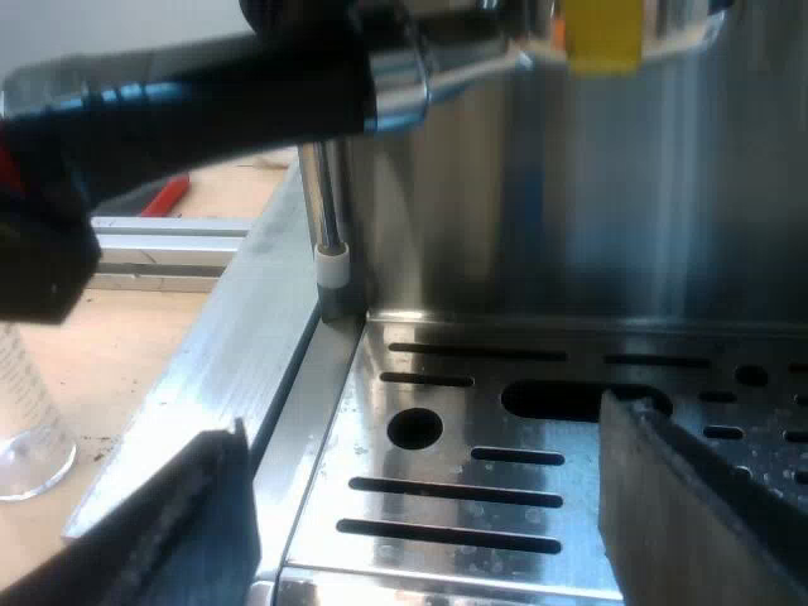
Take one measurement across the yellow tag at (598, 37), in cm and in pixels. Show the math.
Real size ≈ 1.6 cm
Opposite edges: (564, 37), (641, 37)
Size in the image = 641 - 564 = 77 px
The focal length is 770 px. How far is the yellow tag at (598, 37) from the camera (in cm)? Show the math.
Distance from the camera = focal length × real size / size in the image = 770 × 1.6 / 77 = 16.0 cm
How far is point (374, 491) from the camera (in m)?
0.24
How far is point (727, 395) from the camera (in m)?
0.26
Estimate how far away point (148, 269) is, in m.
0.43
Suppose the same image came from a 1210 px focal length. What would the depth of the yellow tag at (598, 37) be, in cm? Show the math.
Distance from the camera = focal length × real size / size in the image = 1210 × 1.6 / 77 = 25.1 cm
